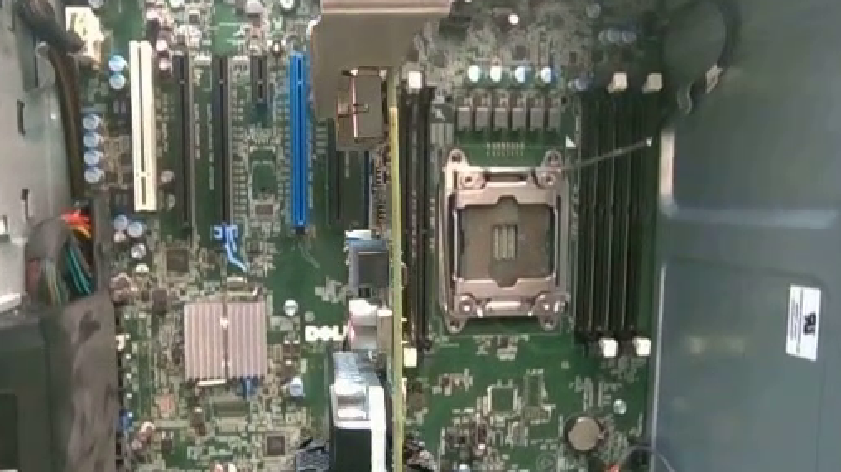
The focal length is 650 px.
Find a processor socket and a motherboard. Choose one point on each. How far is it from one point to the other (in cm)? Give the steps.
Processor socket: at (504, 214), depth ≈ 36.7 cm
Motherboard: at (245, 254), depth ≈ 35.9 cm
Gap in the image plane ≈ 14.6 cm
Depth gap = 36.7 − 35.9 = 0.8 cm
Total distance = √(gap in the image plane² + depth gap²) = √(14.6² + 0.8²) = 14.6 cm
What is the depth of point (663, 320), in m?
0.374
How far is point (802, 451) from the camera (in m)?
0.270
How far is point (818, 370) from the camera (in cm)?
26.3
